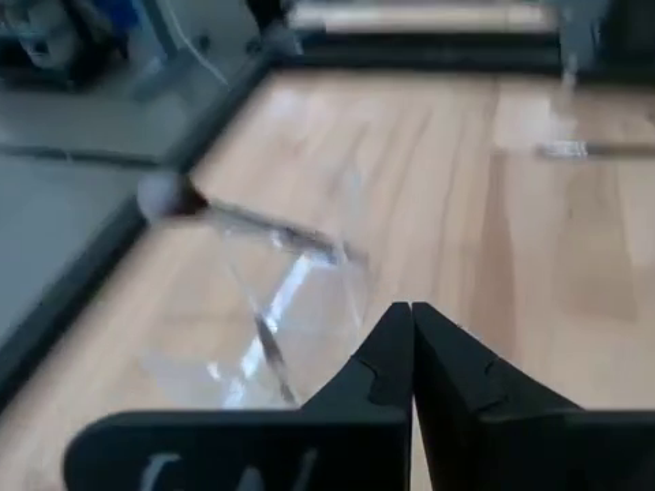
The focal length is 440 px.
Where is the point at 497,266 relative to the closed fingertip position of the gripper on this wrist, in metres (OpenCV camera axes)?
(0.084, -0.007, 0.156)

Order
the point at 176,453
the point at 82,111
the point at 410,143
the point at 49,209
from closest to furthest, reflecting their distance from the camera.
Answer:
the point at 176,453, the point at 410,143, the point at 49,209, the point at 82,111

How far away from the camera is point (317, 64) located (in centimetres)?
47.0

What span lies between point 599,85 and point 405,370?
40.8cm

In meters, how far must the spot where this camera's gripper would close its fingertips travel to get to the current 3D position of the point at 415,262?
0.17

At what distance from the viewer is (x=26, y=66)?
8.117ft

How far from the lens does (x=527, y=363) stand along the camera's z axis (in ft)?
0.72

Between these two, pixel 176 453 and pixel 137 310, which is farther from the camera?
pixel 137 310

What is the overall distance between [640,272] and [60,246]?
5.922 ft

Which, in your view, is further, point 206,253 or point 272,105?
point 272,105

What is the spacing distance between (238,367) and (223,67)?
2.37 metres

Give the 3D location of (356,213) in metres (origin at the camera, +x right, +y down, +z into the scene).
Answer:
(0.022, -0.023, 0.317)

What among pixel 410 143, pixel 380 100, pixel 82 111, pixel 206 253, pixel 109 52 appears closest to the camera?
pixel 206 253

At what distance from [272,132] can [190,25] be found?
2.51m

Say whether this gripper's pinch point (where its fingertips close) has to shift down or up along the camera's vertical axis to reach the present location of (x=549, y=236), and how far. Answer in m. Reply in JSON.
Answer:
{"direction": "up", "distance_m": 0.026}

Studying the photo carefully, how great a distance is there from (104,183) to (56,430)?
179.8cm

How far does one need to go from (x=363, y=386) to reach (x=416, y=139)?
1.060 ft

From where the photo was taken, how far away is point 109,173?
1.89 m

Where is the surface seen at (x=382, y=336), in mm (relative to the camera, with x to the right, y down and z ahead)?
(11, 17, 84)

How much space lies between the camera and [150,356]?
26.9 centimetres

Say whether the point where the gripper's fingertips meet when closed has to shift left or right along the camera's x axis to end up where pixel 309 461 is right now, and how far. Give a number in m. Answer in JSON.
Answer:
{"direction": "left", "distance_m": 0.023}

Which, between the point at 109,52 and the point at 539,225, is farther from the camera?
the point at 109,52

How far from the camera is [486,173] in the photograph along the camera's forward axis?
31.9 centimetres

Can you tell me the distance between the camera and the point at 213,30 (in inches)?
104.84

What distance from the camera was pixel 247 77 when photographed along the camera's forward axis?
0.45 m

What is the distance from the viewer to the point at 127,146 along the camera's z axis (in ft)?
6.59

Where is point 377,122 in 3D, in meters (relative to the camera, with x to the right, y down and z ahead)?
(0.045, -0.109, 0.387)
